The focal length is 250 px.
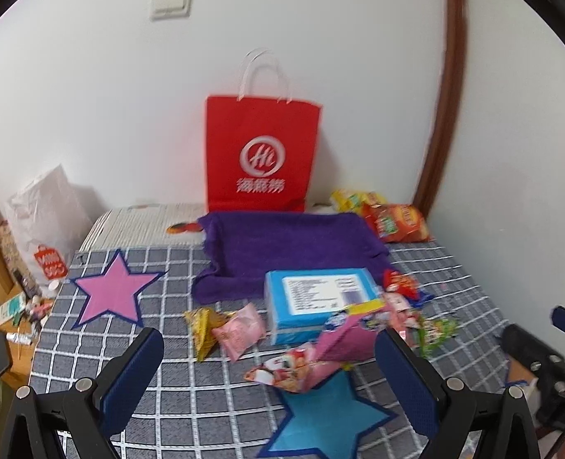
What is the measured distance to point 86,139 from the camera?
1.484ft

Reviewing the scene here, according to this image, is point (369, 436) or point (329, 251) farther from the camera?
point (329, 251)

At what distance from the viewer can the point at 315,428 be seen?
21.4 cm

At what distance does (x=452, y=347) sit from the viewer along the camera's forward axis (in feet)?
1.05

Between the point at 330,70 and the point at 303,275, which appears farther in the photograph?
the point at 330,70

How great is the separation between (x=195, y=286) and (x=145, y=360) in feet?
0.95

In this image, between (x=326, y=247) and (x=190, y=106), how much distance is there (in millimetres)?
436

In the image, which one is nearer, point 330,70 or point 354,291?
point 354,291

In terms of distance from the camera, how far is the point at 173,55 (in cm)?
42.5

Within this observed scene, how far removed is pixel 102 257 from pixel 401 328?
1.757 ft

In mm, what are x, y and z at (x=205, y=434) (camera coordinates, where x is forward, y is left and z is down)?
(189, 79, 211)

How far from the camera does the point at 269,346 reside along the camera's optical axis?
0.31m

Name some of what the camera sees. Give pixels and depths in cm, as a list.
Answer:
- small pink pack [241, 329]: 29.4 cm

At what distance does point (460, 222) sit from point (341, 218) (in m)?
0.43

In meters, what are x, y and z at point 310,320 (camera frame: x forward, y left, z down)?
(0.297, -0.035, 0.111)

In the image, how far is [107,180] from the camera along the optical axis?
0.52 m

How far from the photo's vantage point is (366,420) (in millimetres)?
224

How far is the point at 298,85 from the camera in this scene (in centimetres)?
54.2
